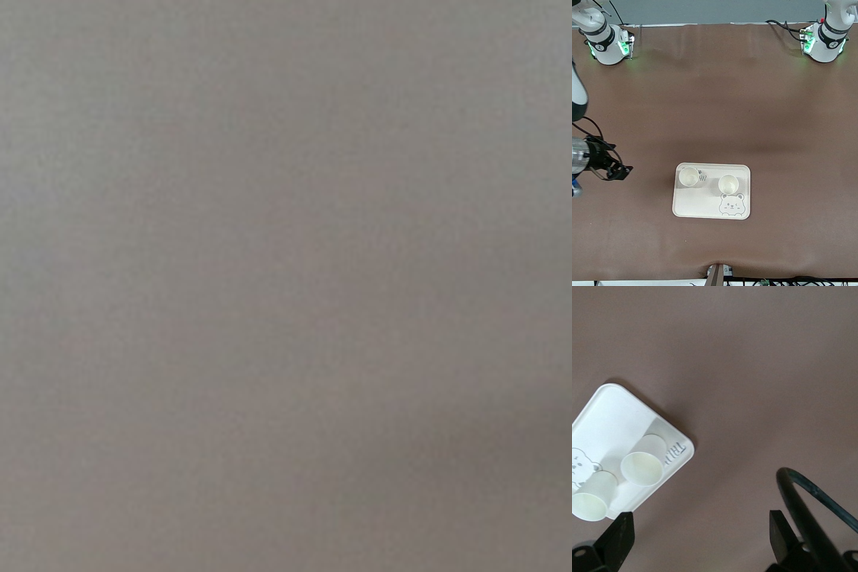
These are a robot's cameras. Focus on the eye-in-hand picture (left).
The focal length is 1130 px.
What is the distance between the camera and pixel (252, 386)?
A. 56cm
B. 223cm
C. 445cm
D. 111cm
A
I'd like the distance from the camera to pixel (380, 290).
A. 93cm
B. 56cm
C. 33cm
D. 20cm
B
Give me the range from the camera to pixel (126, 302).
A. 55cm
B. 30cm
A
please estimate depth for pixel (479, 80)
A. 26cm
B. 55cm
B
